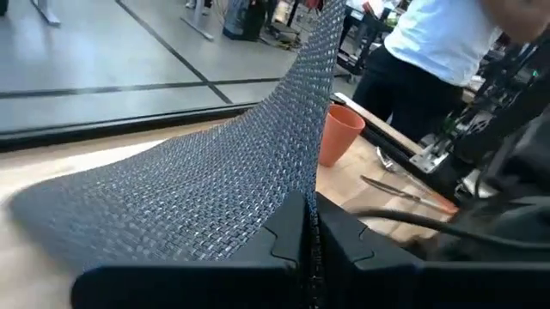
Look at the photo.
Query: What's the distance from my viewpoint to the point at <141, 122>? I need it in metres. Round it. Digits only.
Result: 0.44
Query: Measure the point at <418, 19> to the point at <441, 63>, straight line. I need it in metres. Round it. Digits only.
Result: 0.15
Query: Given the point at <432, 183> and the point at <441, 63>, return the one closer to the camera.
Result: point at <432, 183>
Query: Please report the distance between the lens and the point at <418, 19>. I need it in metres. Round it. Digits only.
Result: 0.86
Query: Distance of the point at <492, 205> from the lens? I need it in metres. Round it. Digits only.
Result: 0.23
Query: Distance of the point at <451, 105> from the lens? I need it in metres. Round it. Digits only.
Result: 0.90
Query: what is distance of the point at <342, 166> to the camera
I need it in metres. Round it. Digits only.
Result: 0.58
Query: How far is it from the point at <432, 183> over to the point at <451, 105>? I need it in metres. Round it. Digits only.
Result: 0.41
